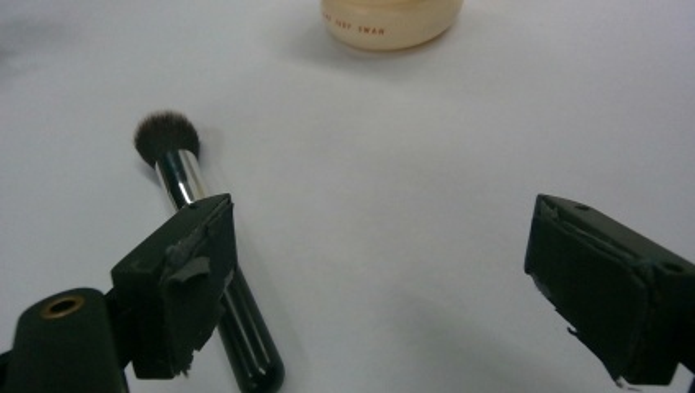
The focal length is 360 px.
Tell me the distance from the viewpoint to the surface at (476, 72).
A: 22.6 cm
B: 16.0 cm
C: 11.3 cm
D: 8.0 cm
A
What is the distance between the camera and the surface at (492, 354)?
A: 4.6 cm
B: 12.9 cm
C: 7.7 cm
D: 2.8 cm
B
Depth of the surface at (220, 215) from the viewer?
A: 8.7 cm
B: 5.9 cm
A
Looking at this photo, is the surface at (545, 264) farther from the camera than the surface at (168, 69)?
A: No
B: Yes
A
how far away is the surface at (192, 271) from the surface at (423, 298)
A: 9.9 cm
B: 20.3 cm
A
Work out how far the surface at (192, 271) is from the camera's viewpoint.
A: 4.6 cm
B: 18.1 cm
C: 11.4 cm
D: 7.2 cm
D
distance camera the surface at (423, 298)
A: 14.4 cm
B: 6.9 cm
A
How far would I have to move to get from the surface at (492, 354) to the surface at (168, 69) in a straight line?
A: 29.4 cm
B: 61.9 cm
A
